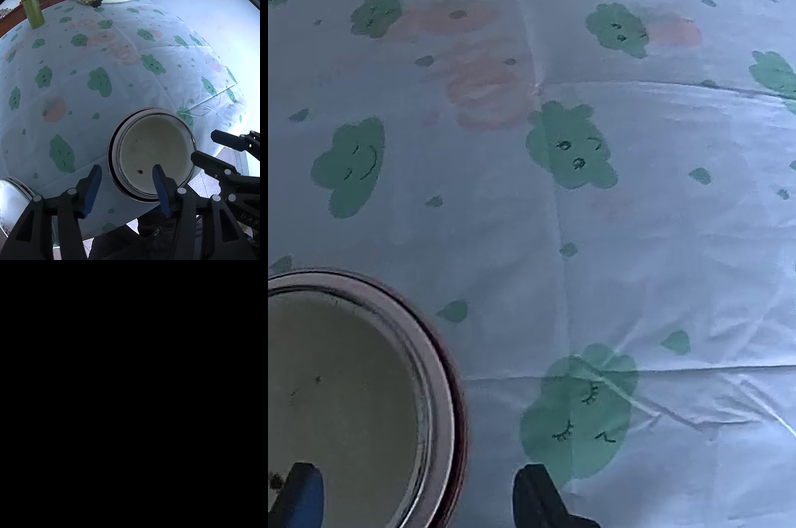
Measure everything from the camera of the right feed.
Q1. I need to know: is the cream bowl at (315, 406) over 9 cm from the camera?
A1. Yes.

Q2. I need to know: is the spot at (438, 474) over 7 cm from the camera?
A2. Yes.

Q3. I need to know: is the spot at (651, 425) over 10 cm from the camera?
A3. Yes.

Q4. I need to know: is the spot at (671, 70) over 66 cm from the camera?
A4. No.

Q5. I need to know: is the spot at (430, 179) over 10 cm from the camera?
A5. Yes.

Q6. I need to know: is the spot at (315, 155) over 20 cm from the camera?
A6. Yes.

